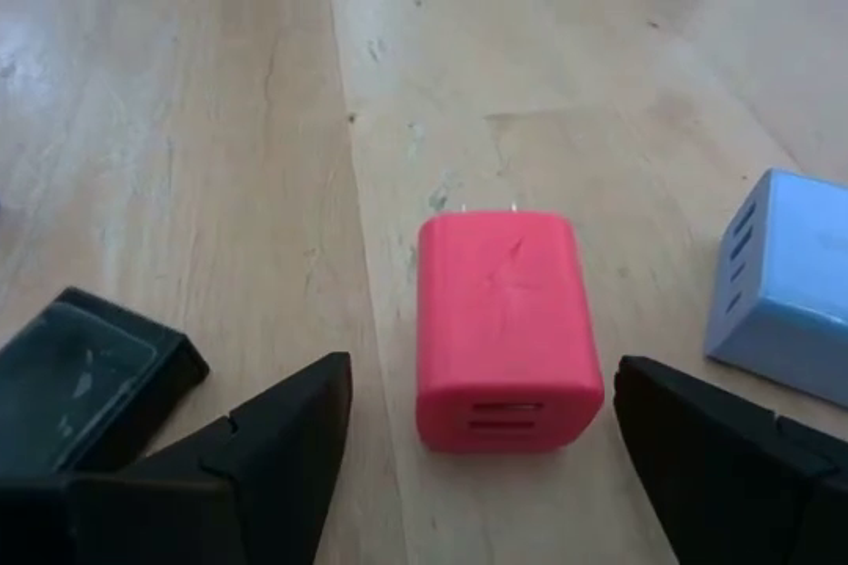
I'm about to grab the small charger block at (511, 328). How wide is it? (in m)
Around 0.030 meters
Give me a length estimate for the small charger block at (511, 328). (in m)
Around 0.048 meters
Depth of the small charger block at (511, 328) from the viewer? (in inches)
Around 3.4 inches
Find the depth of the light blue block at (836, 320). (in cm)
Around 9.5 centimeters
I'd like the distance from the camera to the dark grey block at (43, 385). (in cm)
Around 9.7 centimeters
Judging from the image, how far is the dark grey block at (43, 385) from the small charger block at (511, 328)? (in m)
Around 0.090 meters
